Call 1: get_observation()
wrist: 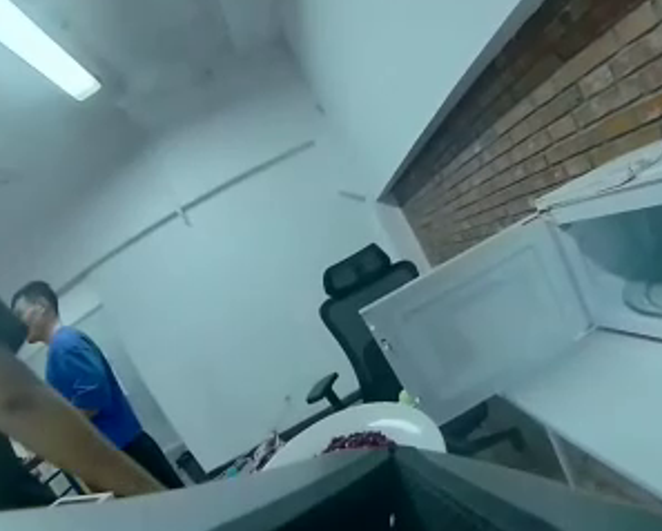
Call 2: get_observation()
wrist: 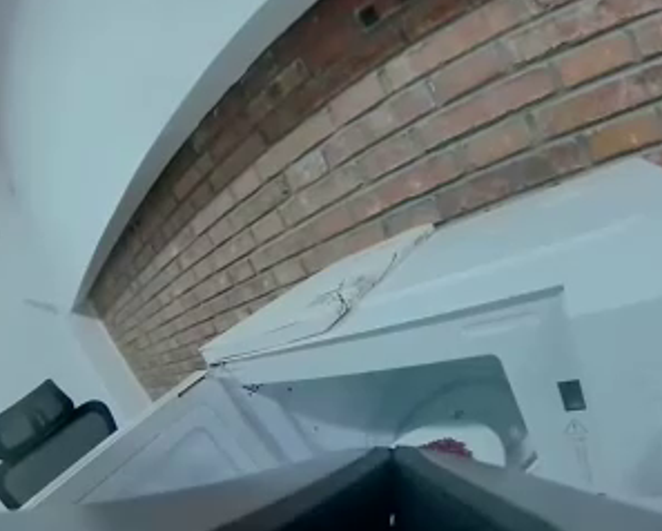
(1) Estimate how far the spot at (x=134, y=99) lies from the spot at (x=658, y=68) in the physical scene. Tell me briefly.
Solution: About 101 centimetres.
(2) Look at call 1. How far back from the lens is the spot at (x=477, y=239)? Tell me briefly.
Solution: Looks like 172 centimetres.
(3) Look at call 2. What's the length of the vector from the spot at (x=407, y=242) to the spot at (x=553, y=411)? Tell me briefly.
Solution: Around 26 centimetres, point to point.
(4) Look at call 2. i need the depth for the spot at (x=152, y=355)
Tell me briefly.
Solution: 177 centimetres or so.
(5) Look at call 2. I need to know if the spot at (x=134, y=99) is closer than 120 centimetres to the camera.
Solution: Yep.
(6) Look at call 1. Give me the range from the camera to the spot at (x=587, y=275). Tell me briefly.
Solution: Maybe 50 centimetres.
